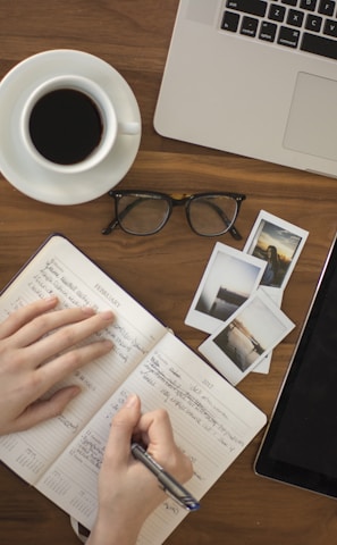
Is the white coffee cup less than 350 millimetres from the camera? Answer yes or no.
=> No.
Need depth of the black pen from the camera. Give it in millimeters. Roughly is fine. Number only.
=> 866
I'd like the distance from the camera to the eyeglasses. Give it in millimeters. Roughly is fine. Number only.
=> 937
Guess how far the instant photo print at pixel (246,337) is from the lens. Give it in millimeters. Roughly is fine. Number only.
=> 956
What's the distance to the spot at pixel (133,442) from the camera position? Give it in millimeters. Roughly is fine. Number only.
=> 919
How far back from the lens is the spot at pixel (59,119)? Give it in millimeters. Roughly is fine. Number only.
=> 863
